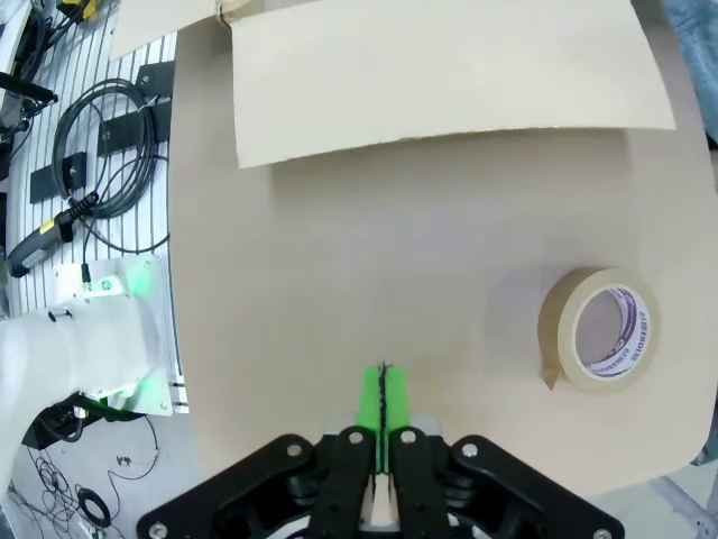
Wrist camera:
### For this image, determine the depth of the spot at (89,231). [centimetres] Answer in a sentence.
The picture puts the spot at (89,231) at a depth of 51.8 cm.

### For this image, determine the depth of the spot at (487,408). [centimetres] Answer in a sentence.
The picture puts the spot at (487,408) at a depth of 34.8 cm.

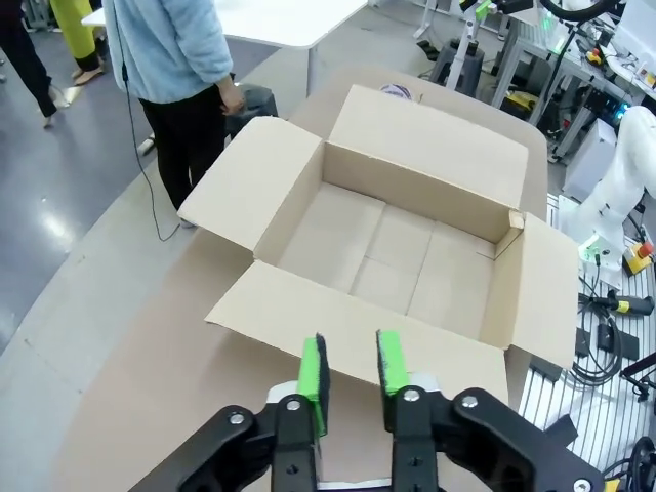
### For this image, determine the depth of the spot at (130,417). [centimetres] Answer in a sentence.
The picture puts the spot at (130,417) at a depth of 43.4 cm.

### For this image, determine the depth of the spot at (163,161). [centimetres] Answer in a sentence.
The picture puts the spot at (163,161) at a depth of 132.7 cm.

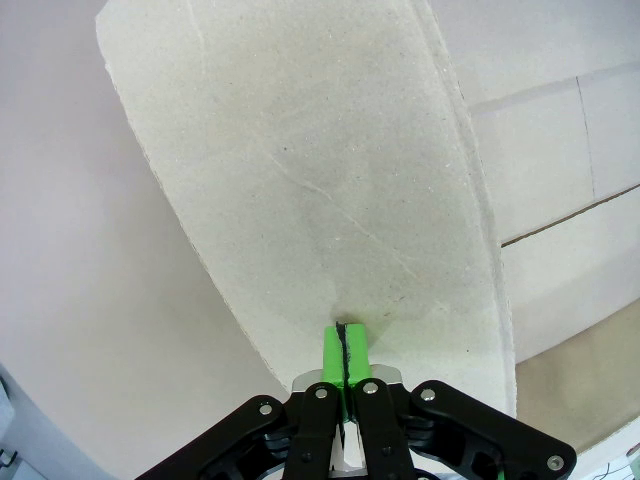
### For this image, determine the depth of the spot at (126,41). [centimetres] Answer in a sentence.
The picture puts the spot at (126,41) at a depth of 10.2 cm.

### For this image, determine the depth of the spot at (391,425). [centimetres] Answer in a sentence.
The picture puts the spot at (391,425) at a depth of 8.2 cm.

